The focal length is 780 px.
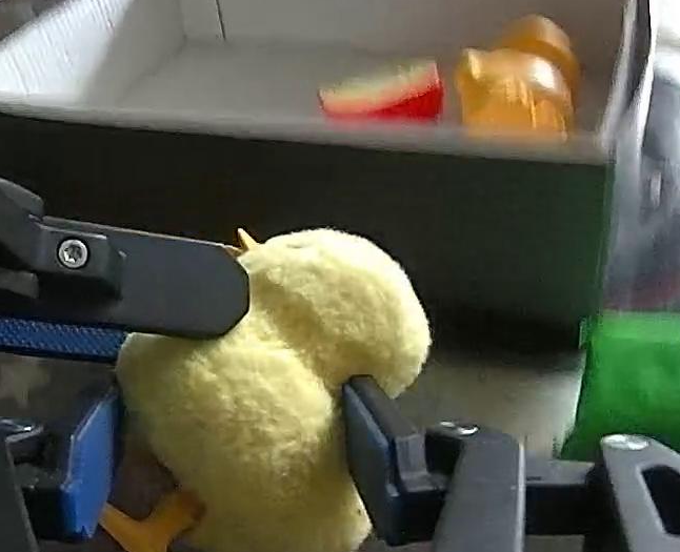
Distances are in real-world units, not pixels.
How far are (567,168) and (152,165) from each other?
14.6cm

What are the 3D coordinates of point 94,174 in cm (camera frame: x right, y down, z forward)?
(-9.5, -3.9, 29.2)

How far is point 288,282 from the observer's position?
0.461 ft

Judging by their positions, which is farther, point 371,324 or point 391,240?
point 391,240

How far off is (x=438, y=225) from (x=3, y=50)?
0.741 feet

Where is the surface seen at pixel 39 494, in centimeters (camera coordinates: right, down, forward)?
(-3.6, 2.8, 8.9)

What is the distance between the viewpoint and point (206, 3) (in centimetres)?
44.1

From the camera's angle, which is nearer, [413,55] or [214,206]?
[214,206]

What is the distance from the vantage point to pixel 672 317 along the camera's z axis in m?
0.251

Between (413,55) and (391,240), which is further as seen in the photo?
(413,55)

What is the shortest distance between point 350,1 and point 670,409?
0.299 metres

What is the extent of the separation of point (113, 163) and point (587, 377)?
18.6 centimetres

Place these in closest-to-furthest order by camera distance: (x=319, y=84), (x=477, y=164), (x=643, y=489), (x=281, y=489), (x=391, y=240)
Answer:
(x=643, y=489), (x=281, y=489), (x=477, y=164), (x=391, y=240), (x=319, y=84)

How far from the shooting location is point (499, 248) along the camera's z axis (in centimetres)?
24.2

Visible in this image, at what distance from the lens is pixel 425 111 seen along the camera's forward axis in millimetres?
313

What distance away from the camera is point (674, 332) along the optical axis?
0.203 meters

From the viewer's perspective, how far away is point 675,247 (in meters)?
0.278

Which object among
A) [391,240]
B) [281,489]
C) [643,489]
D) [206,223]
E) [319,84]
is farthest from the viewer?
[319,84]

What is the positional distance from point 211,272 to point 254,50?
0.338m

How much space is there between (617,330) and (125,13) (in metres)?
0.323

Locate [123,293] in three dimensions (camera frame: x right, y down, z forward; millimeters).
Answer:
(-37, 3, 132)

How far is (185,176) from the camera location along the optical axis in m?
0.272

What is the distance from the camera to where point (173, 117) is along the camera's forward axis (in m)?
0.257
